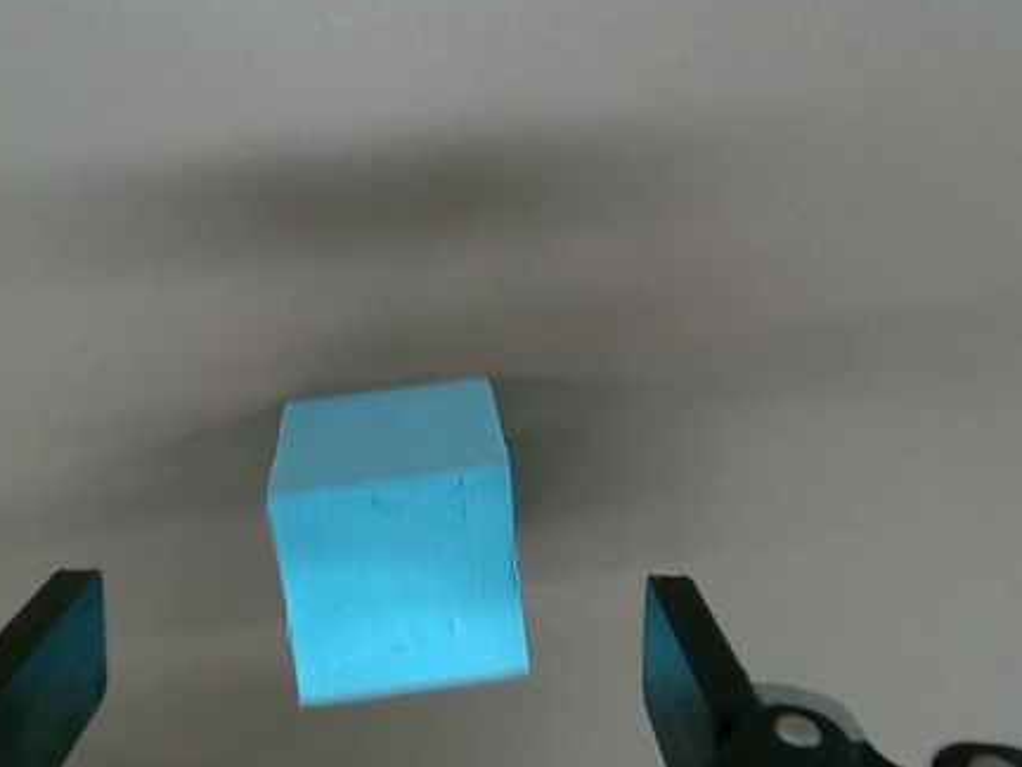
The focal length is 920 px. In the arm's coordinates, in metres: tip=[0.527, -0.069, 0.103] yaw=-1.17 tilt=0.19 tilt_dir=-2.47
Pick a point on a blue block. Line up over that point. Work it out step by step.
Blue block: pixel (389, 477)
Going straight down, the gripper lands at: (380, 358)
Gap right in the picture ≈ 0.002 m
Gap up in the picture ≈ -0.008 m
Picture right, in the arm's axes = (cos(yaw), sin(yaw)) = (cos(-1.17), sin(-1.17)) = (0.390, -0.921)
Picture up, in the arm's axes = (-sin(yaw), cos(yaw)) = (0.921, 0.390)
Move = gap right × picture right + gap up × picture up = 0.002 × (0.390, -0.921) + (-0.008) × (0.921, 0.390) = (-0.007, -0.005) m
Goal = tip + move = (0.527, -0.069) + (-0.007, -0.005) = (0.520, -0.074) m
Length of the move = √((-0.007)² + (-0.005)²) = 0.009 m
Already lined up (within 0.02 m)? 0.009 < 0.02, so yes
